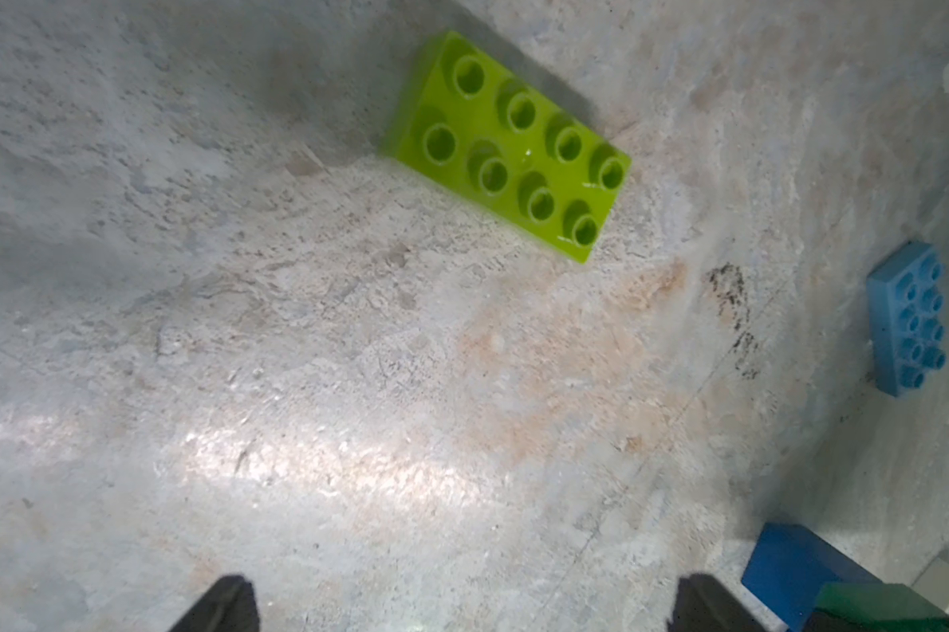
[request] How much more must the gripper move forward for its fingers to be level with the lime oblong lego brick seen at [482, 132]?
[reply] About 76 millimeters along the axis.
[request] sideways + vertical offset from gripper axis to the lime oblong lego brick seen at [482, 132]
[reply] It's 4 millimeters right and 60 millimeters up in the gripper's frame.
